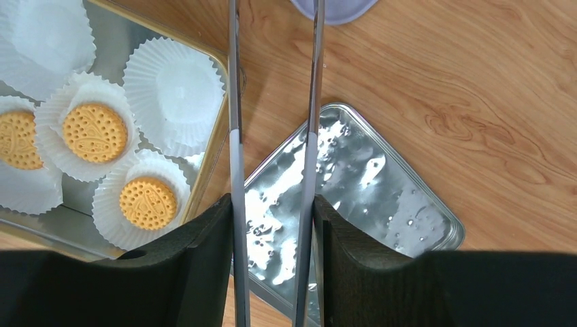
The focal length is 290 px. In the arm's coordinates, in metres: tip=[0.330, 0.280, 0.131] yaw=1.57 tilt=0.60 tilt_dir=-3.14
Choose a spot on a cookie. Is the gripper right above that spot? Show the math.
Cookie: pixel (147, 197)
Where the gripper would land: (279, 151)
Gap right in the image: about -0.113 m
Gap up in the image: about -0.037 m
Image right, in the arm's axes = (cos(yaw), sin(yaw)) = (cos(1.57), sin(1.57)) = (0.001, 1.000)
Image up, in the arm's axes = (-sin(yaw), cos(yaw)) = (-1.000, 0.001)
Move = gap right * image right + gap up * image up = -0.113 * (0.001, 1.000) + (-0.037) * (-1.000, 0.001) = (0.037, -0.113) m
Goal = tip + move = (0.330, 0.280) + (0.037, -0.113) = (0.367, 0.167) m
Distance to move = sqrt(0.037^2 + (-0.113)^2) = 0.119 m
Lined up (within 0.02 m)? 0.119 >= 0.02, so no
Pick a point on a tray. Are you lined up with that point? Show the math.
Tray: pixel (369, 183)
Where the gripper would land: (279, 151)
Gap right in the image: about 0.080 m
Gap up in the image: about -0.030 m
Image right, in the arm's axes = (cos(yaw), sin(yaw)) = (cos(1.57), sin(1.57)) = (0.001, 1.000)
Image up, in the arm's axes = (-sin(yaw), cos(yaw)) = (-1.000, 0.001)
Move = gap right * image right + gap up * image up = 0.080 * (0.001, 1.000) + (-0.030) * (-1.000, 0.001) = (0.030, 0.080) m
Goal = tip + move = (0.330, 0.280) + (0.030, 0.080) = (0.360, 0.360) m
Distance to move = sqrt(0.030^2 + 0.080^2) = 0.085 m
Lined up (within 0.02 m)? 0.085 >= 0.02, so no
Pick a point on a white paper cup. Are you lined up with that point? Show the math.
White paper cup: pixel (47, 40)
Where the gripper would land: (279, 151)
Gap right in the image: about -0.175 m
Gap up in the image: about 0.089 m
Image right, in the arm's axes = (cos(yaw), sin(yaw)) = (cos(1.57), sin(1.57)) = (0.001, 1.000)
Image up, in the arm's axes = (-sin(yaw), cos(yaw)) = (-1.000, 0.001)
Move = gap right * image right + gap up * image up = -0.175 * (0.001, 1.000) + 0.089 * (-1.000, 0.001) = (-0.089, -0.175) m
Goal = tip + move = (0.330, 0.280) + (-0.089, -0.175) = (0.241, 0.105) m
Distance to move = sqrt((-0.089)^2 + (-0.175)^2) = 0.196 m
Lined up (within 0.02 m)? 0.196 >= 0.02, so no
